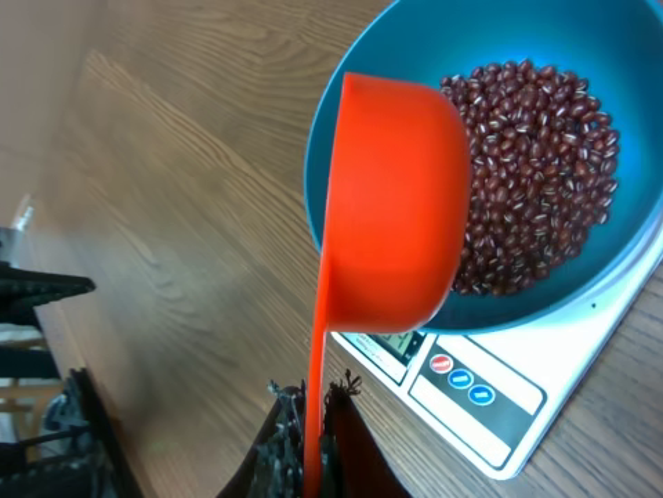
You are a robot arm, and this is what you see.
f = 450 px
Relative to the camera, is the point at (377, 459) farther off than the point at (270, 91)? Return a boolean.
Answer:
False
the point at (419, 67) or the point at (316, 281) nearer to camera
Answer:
The point at (419, 67)
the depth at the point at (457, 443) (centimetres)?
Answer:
26.0 centimeters
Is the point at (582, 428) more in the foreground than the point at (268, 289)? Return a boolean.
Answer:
True
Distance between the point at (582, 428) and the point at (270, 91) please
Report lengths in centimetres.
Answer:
37.3 centimeters
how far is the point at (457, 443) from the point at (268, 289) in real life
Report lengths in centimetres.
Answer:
20.5 centimeters
